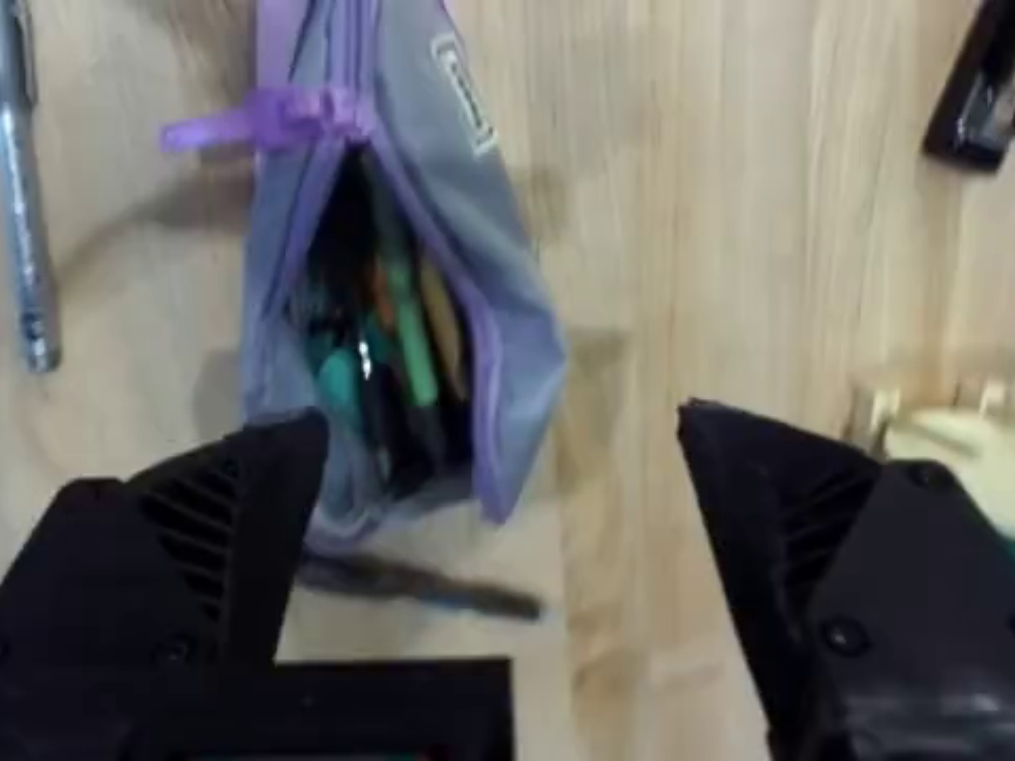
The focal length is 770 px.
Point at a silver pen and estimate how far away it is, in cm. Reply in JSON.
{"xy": [15, 187], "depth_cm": 28.3}
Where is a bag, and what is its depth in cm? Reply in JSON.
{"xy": [364, 119], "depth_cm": 22.1}
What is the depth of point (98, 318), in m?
0.309
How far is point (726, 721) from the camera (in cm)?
45.2
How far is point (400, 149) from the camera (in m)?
0.230
